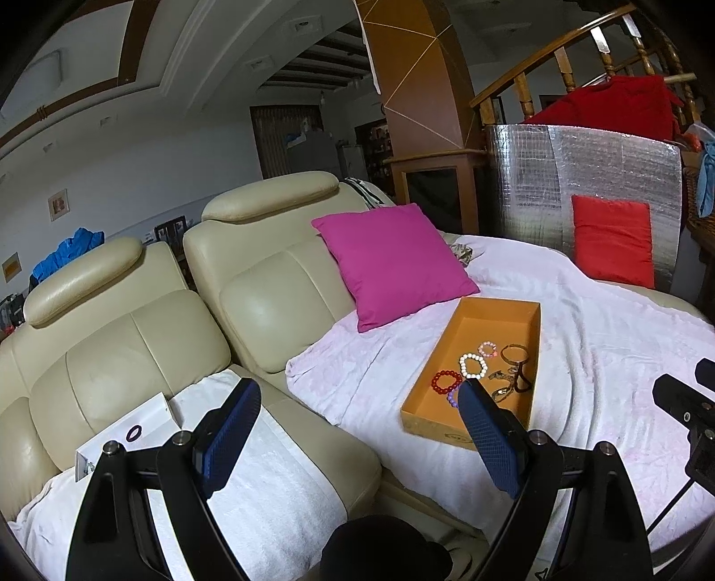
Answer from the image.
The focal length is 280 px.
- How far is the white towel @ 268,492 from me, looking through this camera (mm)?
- 349 millimeters
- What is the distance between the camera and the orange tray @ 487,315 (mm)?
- 623 millimeters
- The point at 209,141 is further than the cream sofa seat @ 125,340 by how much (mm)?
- 2732 millimeters
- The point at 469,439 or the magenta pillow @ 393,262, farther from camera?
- the magenta pillow @ 393,262
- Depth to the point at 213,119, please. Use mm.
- 3185 millimeters
